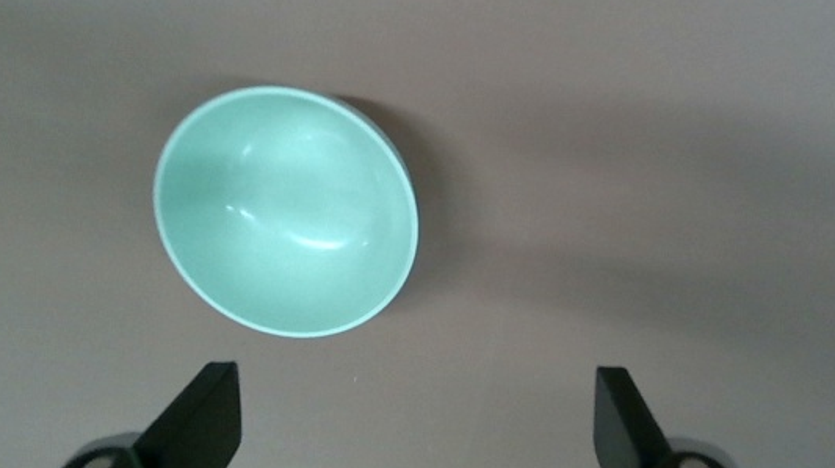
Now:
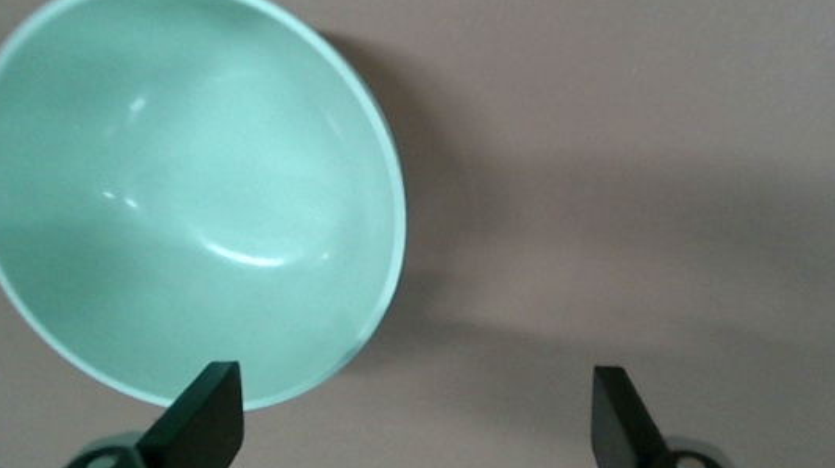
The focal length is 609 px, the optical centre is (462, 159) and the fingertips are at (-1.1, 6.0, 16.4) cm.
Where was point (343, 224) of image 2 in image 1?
[375, 221]
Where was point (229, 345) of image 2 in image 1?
[301, 297]
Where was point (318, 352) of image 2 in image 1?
[360, 304]
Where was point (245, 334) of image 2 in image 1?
[311, 290]
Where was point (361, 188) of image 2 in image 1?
[387, 200]
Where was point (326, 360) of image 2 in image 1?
[366, 308]
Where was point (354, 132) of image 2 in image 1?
[381, 164]
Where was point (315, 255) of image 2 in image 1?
[357, 242]
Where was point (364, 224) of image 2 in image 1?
[389, 221]
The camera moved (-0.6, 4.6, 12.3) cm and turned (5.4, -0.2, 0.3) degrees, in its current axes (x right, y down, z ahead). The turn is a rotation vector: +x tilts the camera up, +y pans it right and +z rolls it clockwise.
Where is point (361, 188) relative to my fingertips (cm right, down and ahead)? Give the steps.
In image 1: (387, 200)
Lens distortion: small
With the camera's turn undone = (387, 200) rotated by (-5.4, 0.2, -0.3) degrees = (389, 259)
Parallax in y = 259 - 188 = 71 px
Pixels from centre = 259 - 159 = 100 px
Depth = (focal length × move down - pixels from centre × move ahead) / parallax = (609 × 4.6 - 100 × 12.3) / 71 = (2801.4 - 1230) / 71 = 1571.4 / 71 = 22.1 cm
Right of the camera = (x - centre x) × depth / focal length = (361 - 462) × 22.1 / 609 = -3.7 cm
Down from the camera = (y - centre y) × depth / focal length = (188 - 159) × 22.1 / 609 = 1.1 cm
From the fingertips = (right, down, depth) - fingertips = (-3.7, 1.1, 22.1) - (-1.1, 6.0, 16.4) = (-2.6, -4.9, 5.7) cm
Between the fingers? no
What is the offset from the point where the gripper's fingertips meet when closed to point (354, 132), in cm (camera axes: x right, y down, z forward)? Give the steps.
In image 1: (381, 164)
Lens distortion: small
With the camera's turn undone = (381, 164) rotated by (-5.4, 0.2, -0.3) degrees = (383, 222)
Parallax in y = 222 - 132 = 90 px
Pixels from centre = 222 - 159 = 63 px
Depth = (focal length × move down - pixels from centre × move ahead) / parallax = (609 × 4.6 - 63 × 12.3) / 90 = (2801.4 - 774.9) / 90 = 2026.5 / 90 = 22.5 cm
Right of the camera = (x - centre x) × depth / focal length = (354 - 462) × 22.5 / 609 = -4.0 cm
Down from the camera = (y - centre y) × depth / focal length = (132 - 159) × 22.5 / 609 = -1.0 cm
From the fingertips = (right, down, depth) - fingertips = (-4.0, -1.0, 22.5) - (-1.1, 6.0, 16.4) = (-2.9, -7.0, 6.1) cm
Between the fingers? no
